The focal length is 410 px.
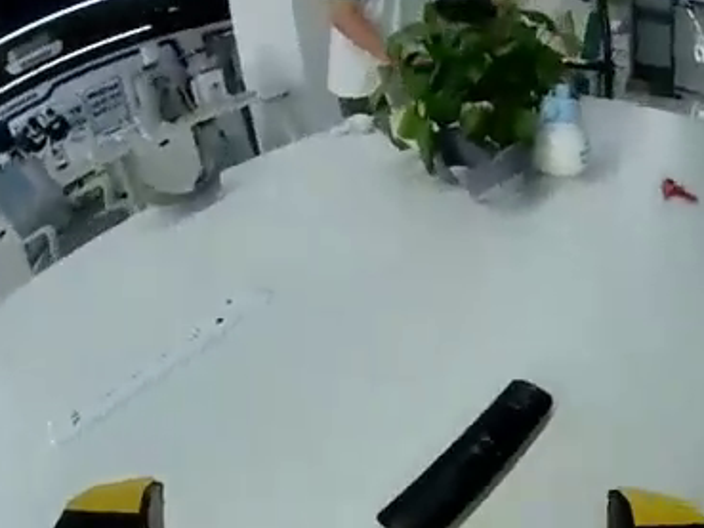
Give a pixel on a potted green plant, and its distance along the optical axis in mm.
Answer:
(474, 86), 552 mm

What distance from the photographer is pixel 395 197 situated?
2.051 ft

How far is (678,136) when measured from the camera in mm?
748

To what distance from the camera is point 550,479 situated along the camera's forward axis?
8.32 inches

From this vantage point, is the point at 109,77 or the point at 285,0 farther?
the point at 109,77

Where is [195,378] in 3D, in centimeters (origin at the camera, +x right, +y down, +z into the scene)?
(-15.3, 10.8, 35.9)

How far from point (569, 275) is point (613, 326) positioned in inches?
3.48

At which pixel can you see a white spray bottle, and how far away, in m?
(561, 140), 0.566 m

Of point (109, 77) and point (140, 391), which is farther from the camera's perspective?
point (109, 77)

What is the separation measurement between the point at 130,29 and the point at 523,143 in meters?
4.73

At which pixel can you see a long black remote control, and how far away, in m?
(466, 464), 0.226 m

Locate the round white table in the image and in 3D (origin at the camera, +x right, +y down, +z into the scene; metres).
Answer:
(331, 334), at (-0.020, 0.067, 0.378)

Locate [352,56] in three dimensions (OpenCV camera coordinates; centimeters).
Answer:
(-1.4, -75.0, 131.6)

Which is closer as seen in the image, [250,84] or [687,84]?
[250,84]

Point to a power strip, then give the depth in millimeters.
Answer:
[149, 366], 384 millimeters

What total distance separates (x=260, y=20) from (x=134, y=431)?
262.3cm

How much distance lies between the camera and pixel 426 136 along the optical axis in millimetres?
613

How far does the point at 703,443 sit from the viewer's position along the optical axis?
0.19 metres

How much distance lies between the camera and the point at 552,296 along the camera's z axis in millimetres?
362

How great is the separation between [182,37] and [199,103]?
7.130ft

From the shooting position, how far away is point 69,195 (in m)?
1.71

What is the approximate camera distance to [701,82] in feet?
11.58
